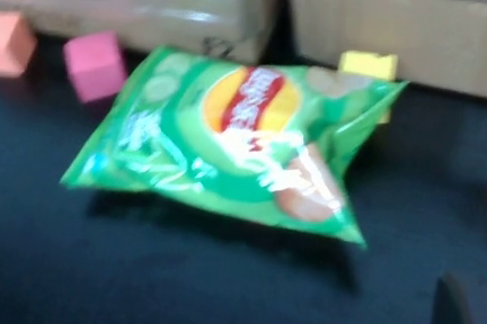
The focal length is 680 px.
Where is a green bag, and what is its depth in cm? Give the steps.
Position in the image: (254, 144)
Opposite edges: (217, 211), (246, 67)
Apparent span = sqrt((246 - 217)^2 + (211 - 67)^2) = 147 px
Physical span ≈ 9.7 cm
Distance from the camera = focal length * physical span / apparent span = 680 * 9.7 / 147 = 44.9 cm
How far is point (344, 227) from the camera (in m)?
0.403
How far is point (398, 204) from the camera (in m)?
0.455
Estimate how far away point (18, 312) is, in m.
0.441
